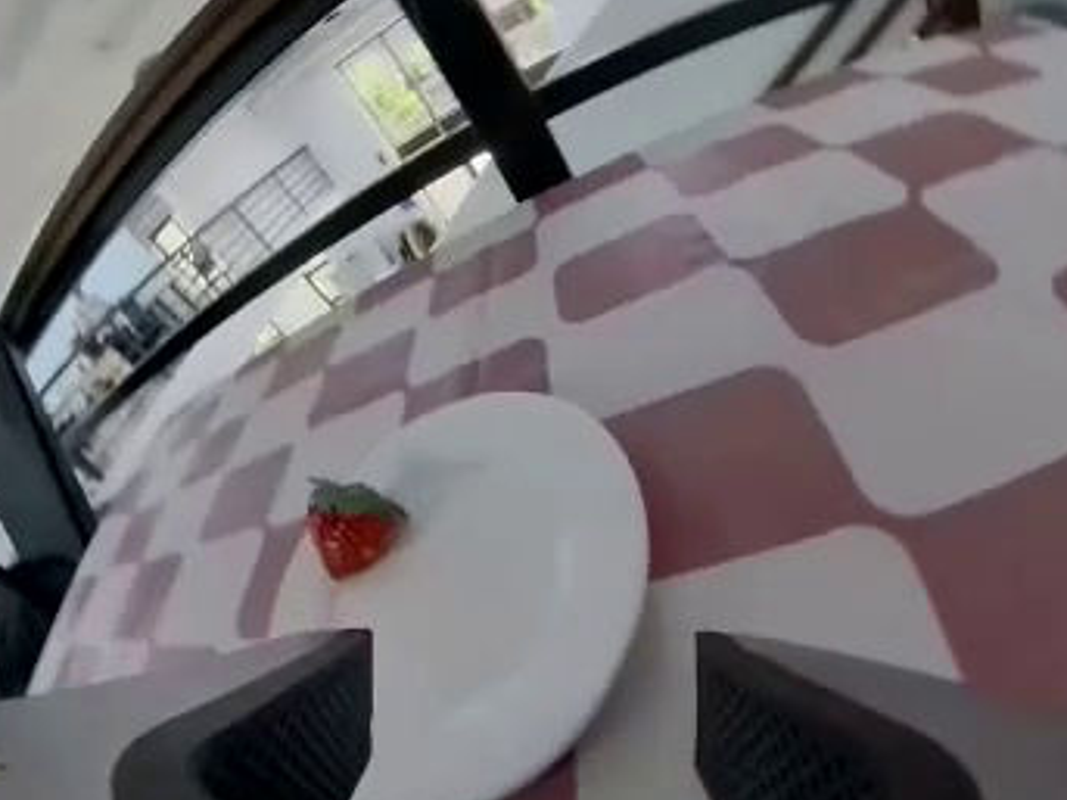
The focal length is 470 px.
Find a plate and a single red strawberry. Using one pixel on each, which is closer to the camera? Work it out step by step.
Plate: pixel (486, 592), depth ≈ 14.8 cm
Single red strawberry: pixel (353, 524), depth ≈ 18.1 cm
Compare the depths: 14.8 < 18.1
Answer: plate
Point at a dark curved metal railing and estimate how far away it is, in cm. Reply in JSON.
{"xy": [465, 60], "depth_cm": 33.8}
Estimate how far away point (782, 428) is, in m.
0.135
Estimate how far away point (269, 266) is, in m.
0.470
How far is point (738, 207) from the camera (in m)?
0.217
